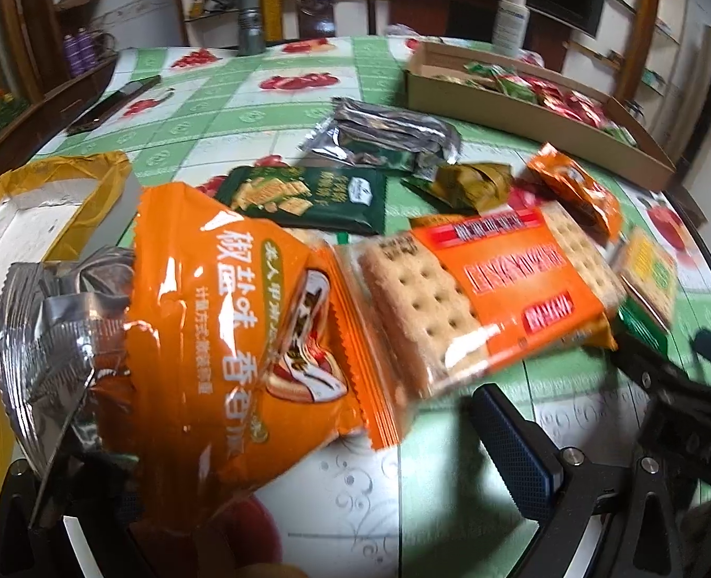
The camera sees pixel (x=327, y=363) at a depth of 9 cm.
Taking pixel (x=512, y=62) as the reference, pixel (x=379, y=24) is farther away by 82 cm.
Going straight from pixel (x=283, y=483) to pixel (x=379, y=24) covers 169 cm.
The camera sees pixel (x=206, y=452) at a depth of 6 cm.
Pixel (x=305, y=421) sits 7 cm from the camera.
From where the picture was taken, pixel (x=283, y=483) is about 9 cm away.
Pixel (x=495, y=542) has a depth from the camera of 8 cm.
